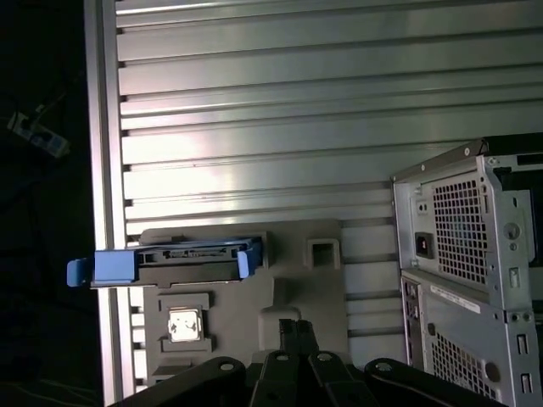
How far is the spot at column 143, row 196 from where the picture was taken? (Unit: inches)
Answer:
About 14.8in from the camera.
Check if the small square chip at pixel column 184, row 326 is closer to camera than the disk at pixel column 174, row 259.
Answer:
no
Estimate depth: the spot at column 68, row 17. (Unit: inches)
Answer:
The camera is 48.7in from the spot at column 68, row 17.
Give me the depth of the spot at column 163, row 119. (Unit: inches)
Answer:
Looks like 14.9in.
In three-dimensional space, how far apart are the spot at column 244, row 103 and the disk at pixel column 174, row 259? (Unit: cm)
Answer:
They're about 22.2cm apart.
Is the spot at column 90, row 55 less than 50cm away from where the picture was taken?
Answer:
yes
